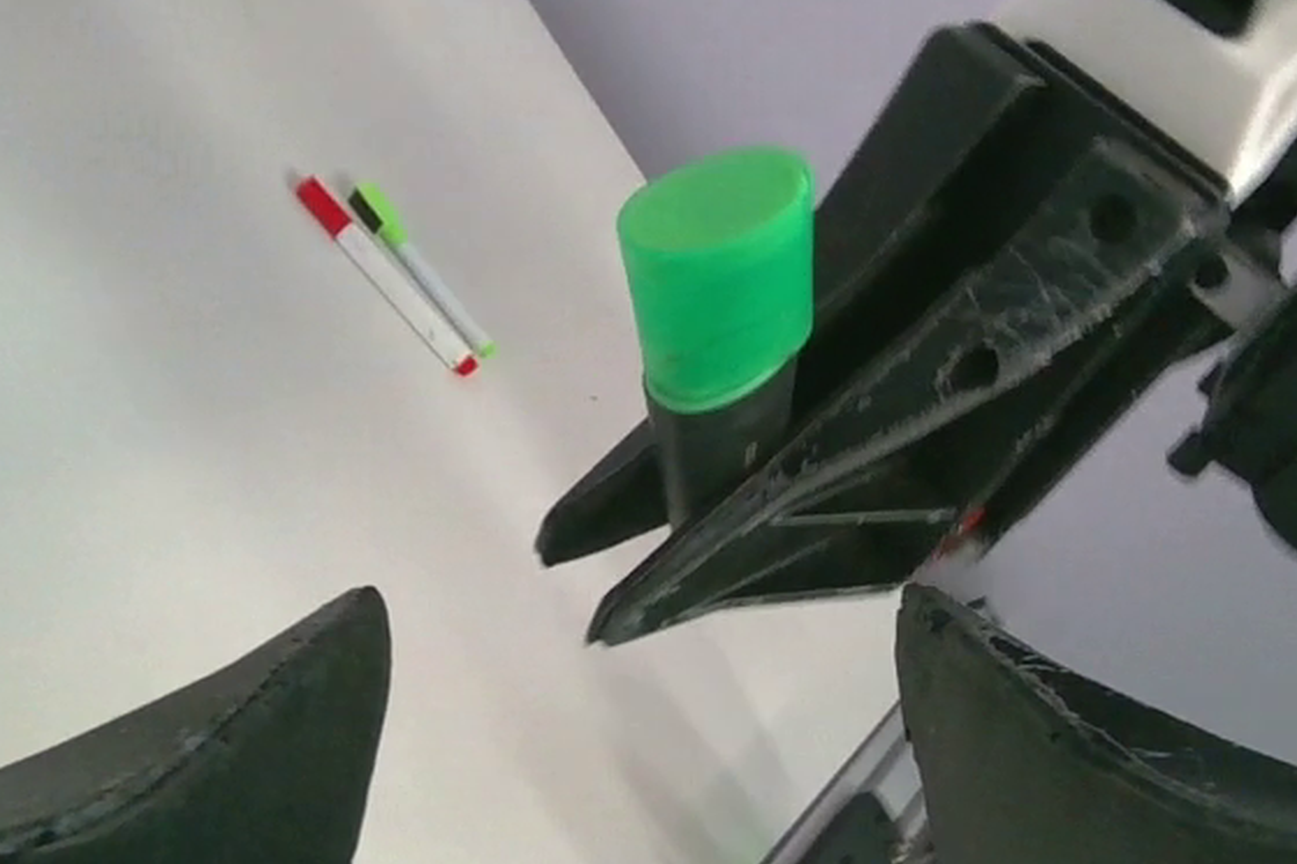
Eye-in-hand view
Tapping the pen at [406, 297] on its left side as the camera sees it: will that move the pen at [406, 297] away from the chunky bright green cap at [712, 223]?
no
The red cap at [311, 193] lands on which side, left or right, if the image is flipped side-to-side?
right
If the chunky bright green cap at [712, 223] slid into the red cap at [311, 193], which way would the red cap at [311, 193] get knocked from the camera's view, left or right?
left
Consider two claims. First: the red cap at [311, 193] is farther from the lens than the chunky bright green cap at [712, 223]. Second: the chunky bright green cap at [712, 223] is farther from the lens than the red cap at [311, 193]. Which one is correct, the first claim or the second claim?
the first claim
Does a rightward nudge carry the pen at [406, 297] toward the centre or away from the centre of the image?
toward the centre
